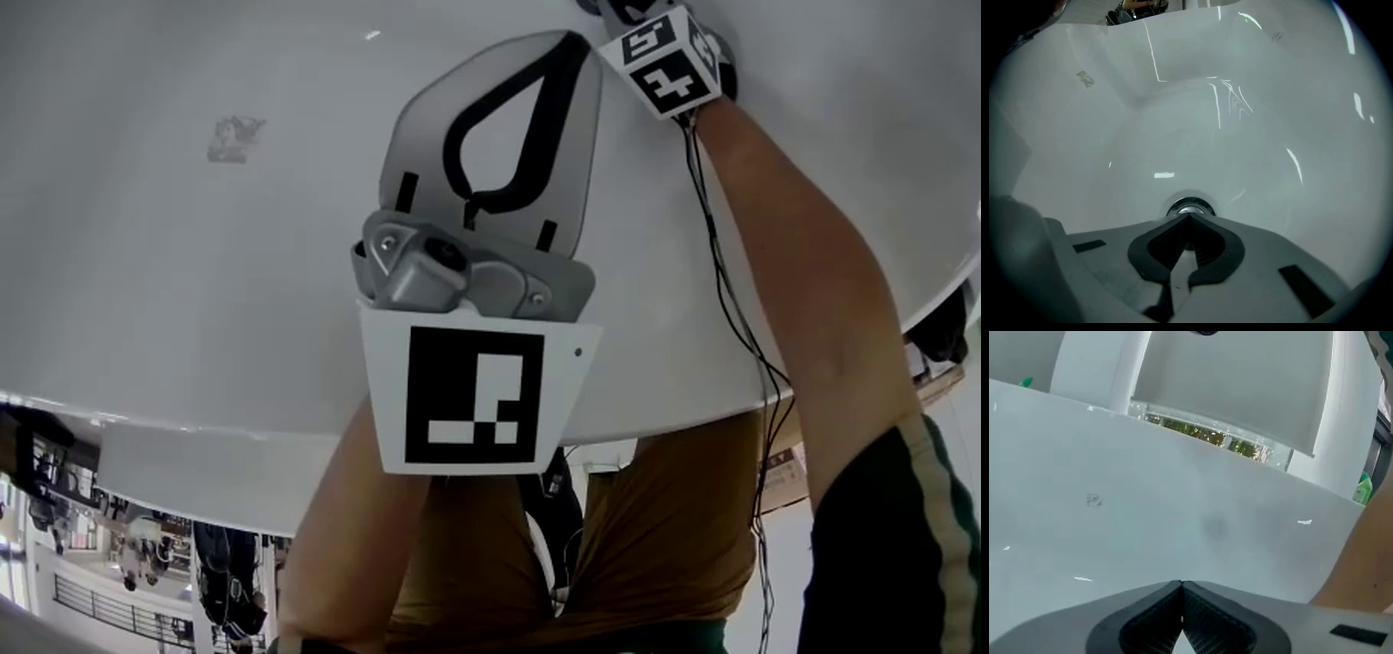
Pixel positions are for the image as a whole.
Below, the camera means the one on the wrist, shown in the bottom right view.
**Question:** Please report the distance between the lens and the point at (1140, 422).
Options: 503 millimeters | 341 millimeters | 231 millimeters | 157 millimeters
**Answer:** 341 millimeters

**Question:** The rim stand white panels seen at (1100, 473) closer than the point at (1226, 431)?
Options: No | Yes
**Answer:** Yes

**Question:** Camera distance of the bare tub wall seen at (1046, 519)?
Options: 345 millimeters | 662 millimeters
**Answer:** 345 millimeters

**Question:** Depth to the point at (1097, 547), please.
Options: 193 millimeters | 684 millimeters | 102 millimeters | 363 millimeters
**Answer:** 363 millimeters

